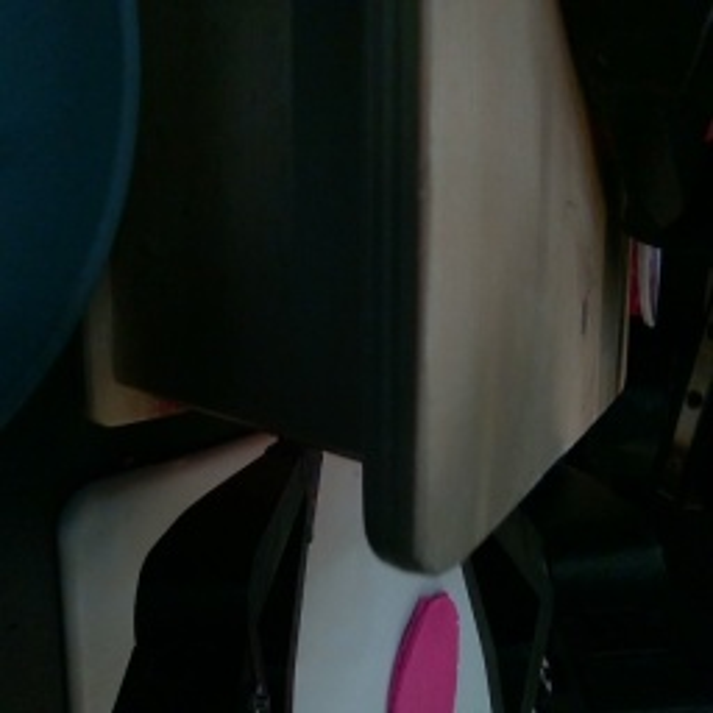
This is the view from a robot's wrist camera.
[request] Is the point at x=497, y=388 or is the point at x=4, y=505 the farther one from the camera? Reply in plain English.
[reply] The point at x=4, y=505 is the more distant one.
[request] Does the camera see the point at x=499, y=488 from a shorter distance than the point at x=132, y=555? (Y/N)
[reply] Y
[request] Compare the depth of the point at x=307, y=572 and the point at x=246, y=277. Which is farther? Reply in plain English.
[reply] I think the point at x=307, y=572.
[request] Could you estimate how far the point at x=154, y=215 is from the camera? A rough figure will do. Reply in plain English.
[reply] Estimated at 96 mm.
